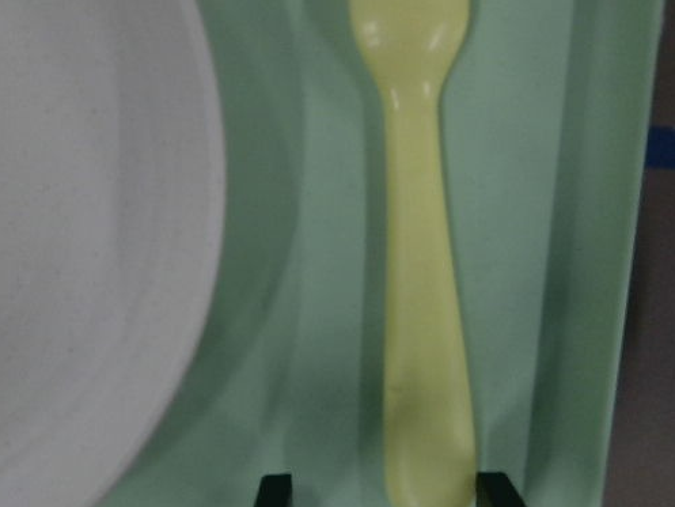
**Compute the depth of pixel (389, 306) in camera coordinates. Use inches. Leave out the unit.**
6.1

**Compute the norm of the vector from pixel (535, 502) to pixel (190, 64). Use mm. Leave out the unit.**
137

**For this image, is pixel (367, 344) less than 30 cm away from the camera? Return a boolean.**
true

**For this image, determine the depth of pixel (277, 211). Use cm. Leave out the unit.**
15.4

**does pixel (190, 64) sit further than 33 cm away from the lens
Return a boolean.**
false

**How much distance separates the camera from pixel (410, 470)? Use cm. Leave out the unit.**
15.4

